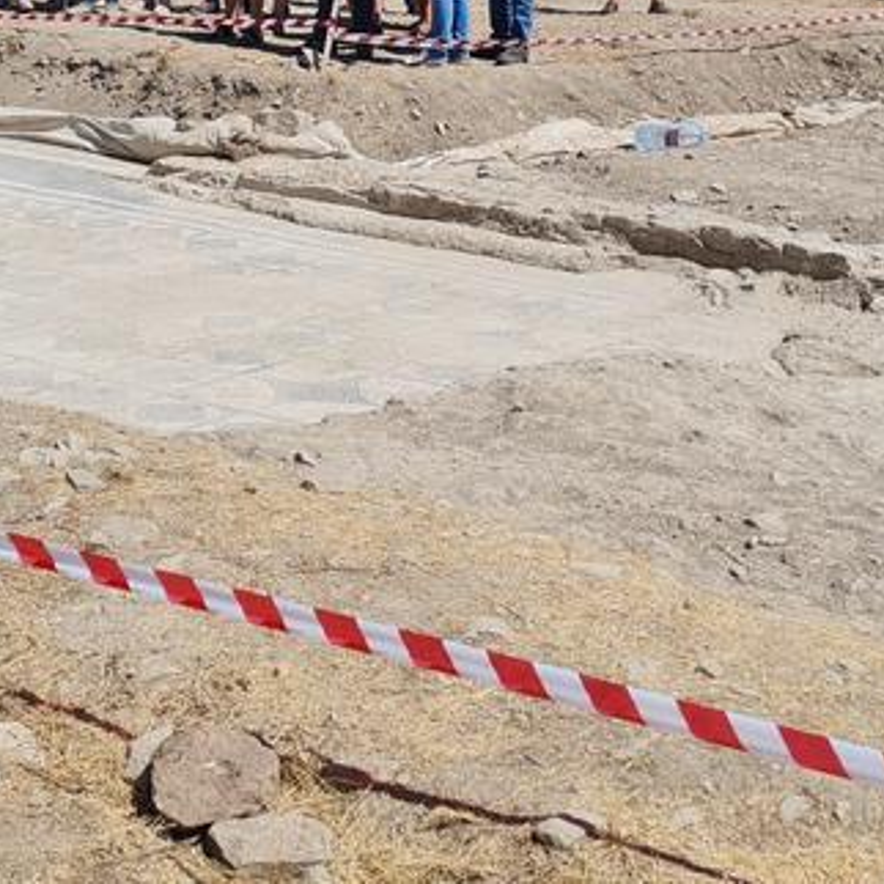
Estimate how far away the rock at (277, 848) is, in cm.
464.5
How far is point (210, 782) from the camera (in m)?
4.891
